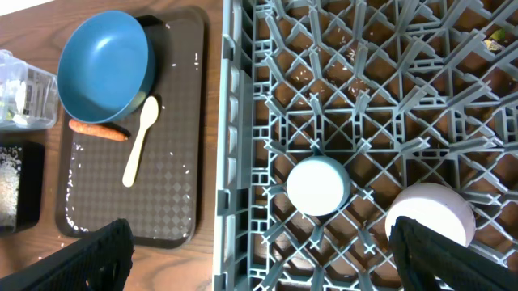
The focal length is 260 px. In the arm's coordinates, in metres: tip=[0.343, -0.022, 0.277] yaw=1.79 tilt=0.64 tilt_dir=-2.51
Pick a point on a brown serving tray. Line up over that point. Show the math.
Brown serving tray: at (155, 204)
Where the gripper would land: (308, 204)
Error right in the image ≈ -0.264 m
Error up in the image ≈ -0.015 m
Image right, in the arm's axes = (cos(yaw), sin(yaw)) = (cos(1.79), sin(1.79)) = (-0.217, 0.976)
Image up, in the arm's axes = (-sin(yaw), cos(yaw)) = (-0.976, -0.217)
Move = error right × image right + error up × image up = -0.264 × (-0.217, 0.976) + (-0.015) × (-0.976, -0.217) = (0.072, -0.254) m
Target = tip + move = (0.343, -0.022) + (0.072, -0.254) = (0.415, -0.276) m
Distance to move = √(0.072² + (-0.254)²) = 0.264 m
Lined up to begin with (within 0.02 m)? 0.264 ≥ 0.02, so no
